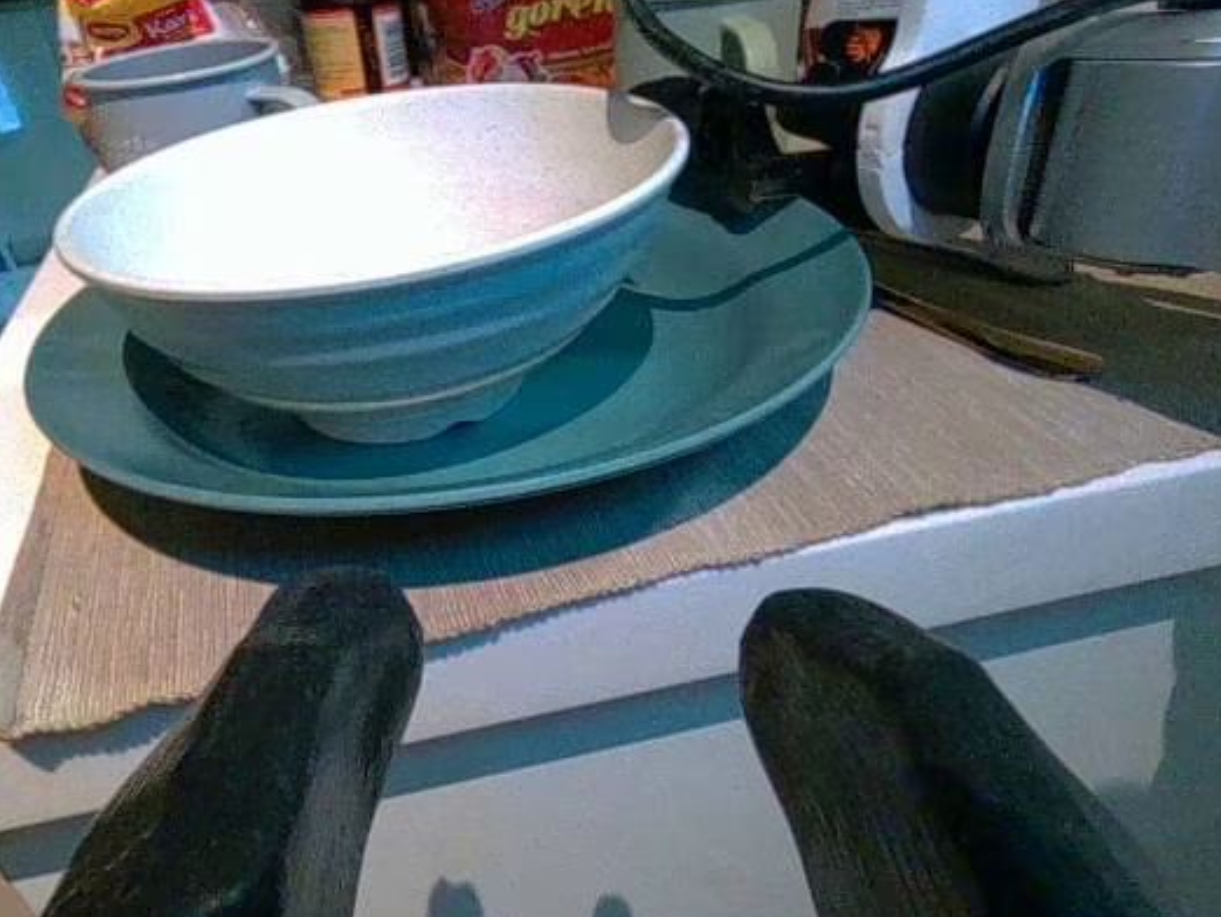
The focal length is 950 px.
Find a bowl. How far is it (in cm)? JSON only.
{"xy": [387, 288], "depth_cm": 17.6}
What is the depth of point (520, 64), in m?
0.48
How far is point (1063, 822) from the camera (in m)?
0.06
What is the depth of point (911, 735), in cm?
7.1
